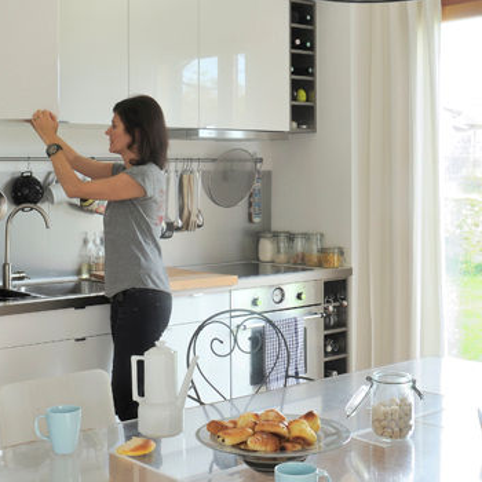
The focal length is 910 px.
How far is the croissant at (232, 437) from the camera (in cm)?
194.6
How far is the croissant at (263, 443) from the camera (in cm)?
189.7
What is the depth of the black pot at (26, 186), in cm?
395.5
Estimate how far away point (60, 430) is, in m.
2.047
